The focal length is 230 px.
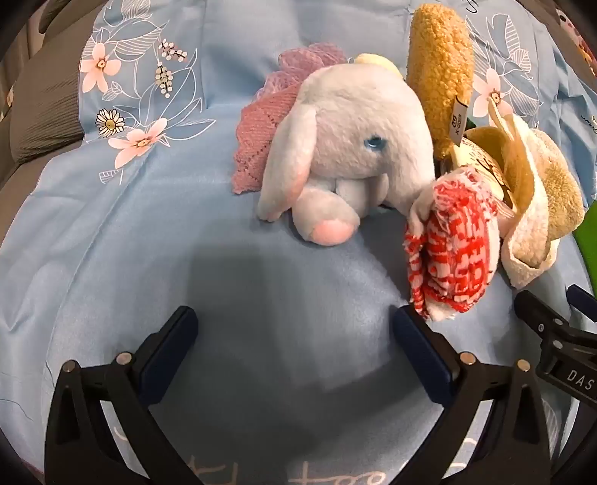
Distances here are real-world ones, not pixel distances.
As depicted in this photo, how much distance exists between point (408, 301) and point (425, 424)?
0.066 metres

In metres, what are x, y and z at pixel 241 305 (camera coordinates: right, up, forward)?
(-0.028, -0.031, 0.110)

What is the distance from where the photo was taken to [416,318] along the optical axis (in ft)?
0.294

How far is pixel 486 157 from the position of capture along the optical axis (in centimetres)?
12.2

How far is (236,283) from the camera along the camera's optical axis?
0.383ft

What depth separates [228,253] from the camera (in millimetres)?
128

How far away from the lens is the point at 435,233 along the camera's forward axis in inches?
3.05

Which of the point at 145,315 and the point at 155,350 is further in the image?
the point at 145,315

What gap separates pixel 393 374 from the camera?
8.9 cm

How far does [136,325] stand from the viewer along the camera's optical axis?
9.6 centimetres

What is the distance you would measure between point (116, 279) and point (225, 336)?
3.22 inches

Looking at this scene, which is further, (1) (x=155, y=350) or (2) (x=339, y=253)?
(2) (x=339, y=253)

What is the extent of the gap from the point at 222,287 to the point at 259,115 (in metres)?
0.098

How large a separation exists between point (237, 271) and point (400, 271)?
0.090m

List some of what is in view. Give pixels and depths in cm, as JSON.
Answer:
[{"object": "red-and-white knitted cloth", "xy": [453, 255], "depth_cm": 7.5}, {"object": "light blue floral bedsheet", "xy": [118, 229], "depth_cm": 13.4}, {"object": "pink knit cloth", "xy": [266, 126], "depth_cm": 11.9}, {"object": "pale grey plush elephant", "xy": [346, 153], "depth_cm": 9.5}, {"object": "light blue sheet", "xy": [106, 259], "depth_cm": 11.8}]

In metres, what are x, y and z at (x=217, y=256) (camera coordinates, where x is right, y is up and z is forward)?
(-0.046, -0.008, 0.126)

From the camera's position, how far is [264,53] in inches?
8.74

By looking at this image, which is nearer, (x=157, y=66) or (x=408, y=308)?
(x=408, y=308)
